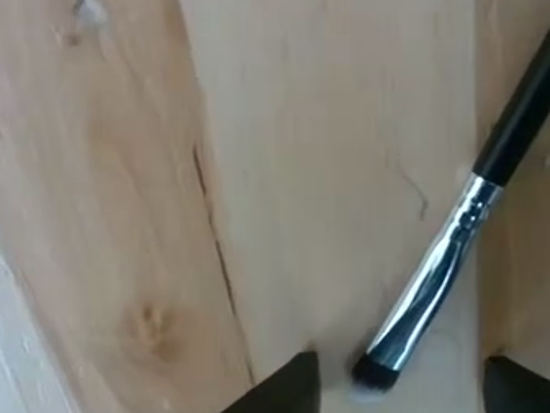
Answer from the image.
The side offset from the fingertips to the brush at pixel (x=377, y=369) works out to 6 mm to the left.
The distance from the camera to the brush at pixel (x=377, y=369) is 104 mm.
